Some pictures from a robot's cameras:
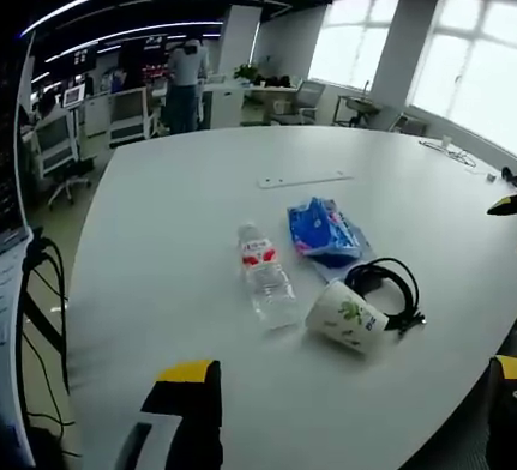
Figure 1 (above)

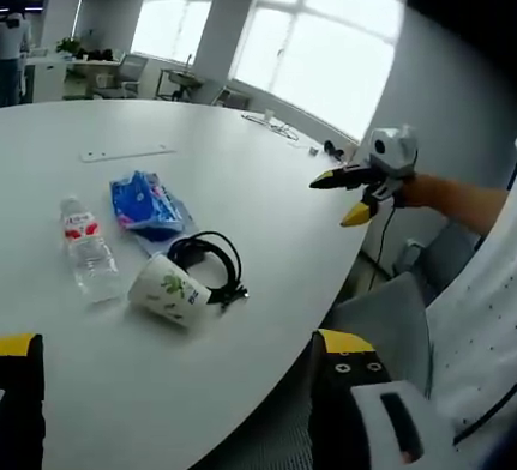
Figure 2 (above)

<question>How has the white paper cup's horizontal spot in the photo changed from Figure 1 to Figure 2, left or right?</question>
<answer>Left.</answer>
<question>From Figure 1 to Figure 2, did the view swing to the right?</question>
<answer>Yes.</answer>
